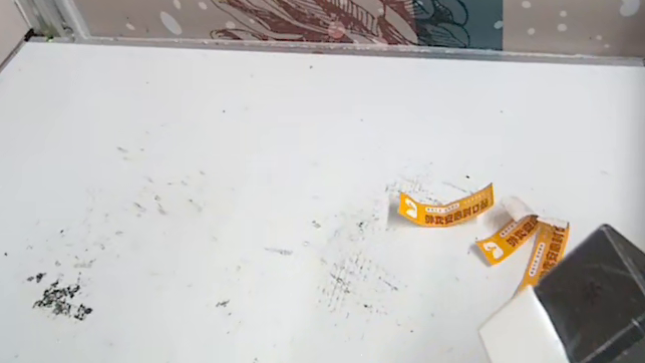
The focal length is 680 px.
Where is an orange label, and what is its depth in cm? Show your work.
Position in the image: (456, 213)
Edges: (400, 213), (493, 202)
Size in pixels = sqrt((493 - 400)^2 + (213 - 202)^2) = 94 px
Physical size ≈ 6.7 cm
Depth = focal length * physical size / size in pixels = 680 * 6.7 / 94 = 48.5 cm
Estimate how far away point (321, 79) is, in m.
0.620
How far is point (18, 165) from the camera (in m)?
0.602
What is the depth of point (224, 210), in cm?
53.2
